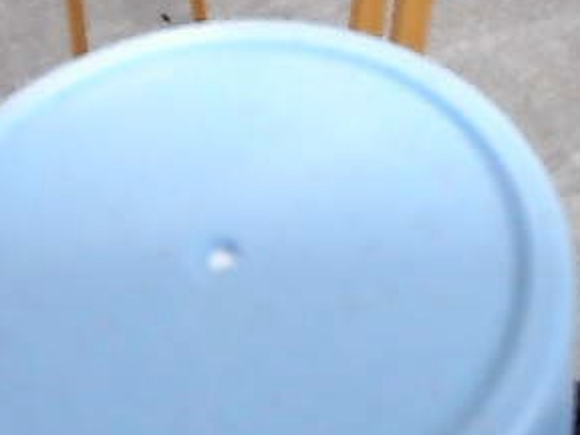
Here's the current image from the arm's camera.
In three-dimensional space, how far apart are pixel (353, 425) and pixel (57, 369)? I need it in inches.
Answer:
0.9
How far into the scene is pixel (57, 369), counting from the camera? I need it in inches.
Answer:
2.9
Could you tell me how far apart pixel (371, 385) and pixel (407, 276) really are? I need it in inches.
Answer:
0.4
